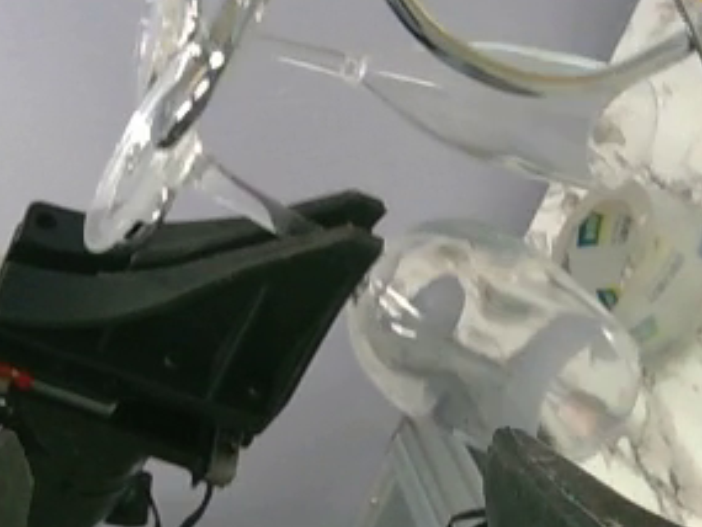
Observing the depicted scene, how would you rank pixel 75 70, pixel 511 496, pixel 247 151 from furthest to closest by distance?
pixel 247 151
pixel 75 70
pixel 511 496

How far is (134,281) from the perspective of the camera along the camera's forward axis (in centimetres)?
30.0

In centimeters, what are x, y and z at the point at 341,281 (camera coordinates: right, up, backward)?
(-0.3, -0.6, -29.5)

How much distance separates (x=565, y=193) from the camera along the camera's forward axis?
0.738 meters

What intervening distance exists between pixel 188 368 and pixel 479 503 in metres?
0.461

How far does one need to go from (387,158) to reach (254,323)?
0.491 meters

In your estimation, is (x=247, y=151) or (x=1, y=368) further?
(x=247, y=151)

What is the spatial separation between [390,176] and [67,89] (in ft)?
0.850

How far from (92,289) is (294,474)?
62.6 centimetres

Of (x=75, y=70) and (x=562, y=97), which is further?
(x=75, y=70)

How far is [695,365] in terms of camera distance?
1.809 ft

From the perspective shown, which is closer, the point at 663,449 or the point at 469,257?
the point at 469,257

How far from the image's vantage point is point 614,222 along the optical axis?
2.005ft

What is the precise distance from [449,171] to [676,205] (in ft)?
0.814

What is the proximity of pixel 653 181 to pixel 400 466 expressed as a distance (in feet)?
1.200

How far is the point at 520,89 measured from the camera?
0.322 m

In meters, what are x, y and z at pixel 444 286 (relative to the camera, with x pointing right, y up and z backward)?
(0.029, -0.008, -0.307)

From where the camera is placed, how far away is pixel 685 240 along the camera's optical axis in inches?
22.10

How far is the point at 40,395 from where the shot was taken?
0.996 ft

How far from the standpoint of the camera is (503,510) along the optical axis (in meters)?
0.135

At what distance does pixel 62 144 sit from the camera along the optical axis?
0.726m

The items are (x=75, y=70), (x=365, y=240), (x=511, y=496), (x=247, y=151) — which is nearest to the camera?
(x=511, y=496)

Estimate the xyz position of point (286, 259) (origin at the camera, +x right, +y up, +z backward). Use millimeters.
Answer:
(-19, 1, -290)
